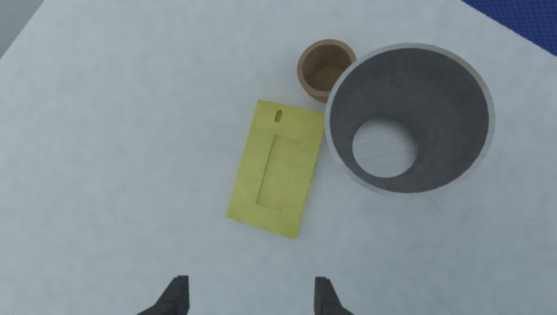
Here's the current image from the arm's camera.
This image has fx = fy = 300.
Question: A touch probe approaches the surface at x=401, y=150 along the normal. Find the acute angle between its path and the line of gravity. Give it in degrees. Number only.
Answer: 0

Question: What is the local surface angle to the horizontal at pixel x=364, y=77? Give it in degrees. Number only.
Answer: 83

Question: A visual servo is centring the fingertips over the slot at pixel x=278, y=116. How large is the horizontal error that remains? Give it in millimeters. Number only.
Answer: 127

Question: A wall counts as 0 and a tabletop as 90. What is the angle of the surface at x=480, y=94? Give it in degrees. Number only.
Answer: 9

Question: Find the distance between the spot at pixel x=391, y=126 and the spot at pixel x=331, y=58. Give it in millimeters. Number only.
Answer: 82

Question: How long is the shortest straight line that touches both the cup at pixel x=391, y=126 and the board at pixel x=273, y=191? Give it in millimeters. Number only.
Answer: 23

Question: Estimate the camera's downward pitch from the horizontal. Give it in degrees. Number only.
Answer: 75

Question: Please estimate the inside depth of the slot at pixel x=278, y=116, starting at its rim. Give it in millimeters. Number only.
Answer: 6

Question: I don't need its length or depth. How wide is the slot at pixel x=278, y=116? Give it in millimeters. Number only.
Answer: 6

